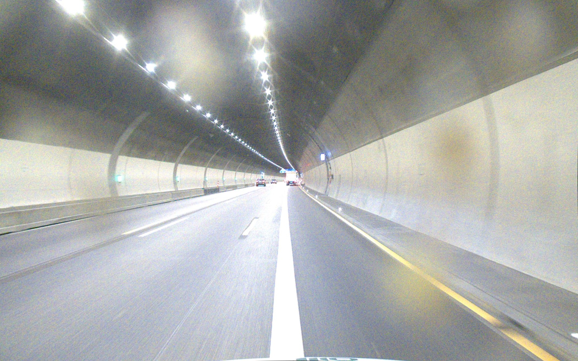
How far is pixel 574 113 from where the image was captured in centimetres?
680

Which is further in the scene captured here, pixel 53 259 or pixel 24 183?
pixel 24 183

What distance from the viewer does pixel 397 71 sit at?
1384cm

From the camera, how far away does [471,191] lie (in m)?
10.6

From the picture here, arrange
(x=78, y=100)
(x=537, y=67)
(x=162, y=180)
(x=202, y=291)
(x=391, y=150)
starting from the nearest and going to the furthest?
(x=202, y=291) < (x=537, y=67) < (x=391, y=150) < (x=78, y=100) < (x=162, y=180)

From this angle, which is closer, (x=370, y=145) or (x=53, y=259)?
(x=53, y=259)

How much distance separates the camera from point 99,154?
32.7 m

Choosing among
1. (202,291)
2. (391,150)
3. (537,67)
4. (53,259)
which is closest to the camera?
(202,291)

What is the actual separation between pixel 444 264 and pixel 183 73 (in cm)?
2586

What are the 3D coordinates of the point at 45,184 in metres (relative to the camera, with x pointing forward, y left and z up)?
(25.81, 13.16, -0.36)

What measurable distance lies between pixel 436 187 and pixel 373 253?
11.2 feet

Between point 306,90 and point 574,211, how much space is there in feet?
72.2

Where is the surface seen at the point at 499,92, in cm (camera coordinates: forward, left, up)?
(881, -374, 148)

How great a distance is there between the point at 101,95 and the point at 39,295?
23.3 meters

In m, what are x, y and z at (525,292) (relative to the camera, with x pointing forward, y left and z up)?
(6.37, -3.03, -1.44)

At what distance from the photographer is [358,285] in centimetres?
706

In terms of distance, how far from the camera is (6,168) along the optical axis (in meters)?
22.2

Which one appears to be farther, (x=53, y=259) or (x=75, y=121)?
(x=75, y=121)

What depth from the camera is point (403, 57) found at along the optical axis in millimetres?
12765

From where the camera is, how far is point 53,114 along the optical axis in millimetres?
24576

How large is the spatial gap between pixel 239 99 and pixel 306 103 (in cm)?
1235

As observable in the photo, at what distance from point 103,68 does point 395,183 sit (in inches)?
624

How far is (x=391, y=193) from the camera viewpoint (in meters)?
18.4
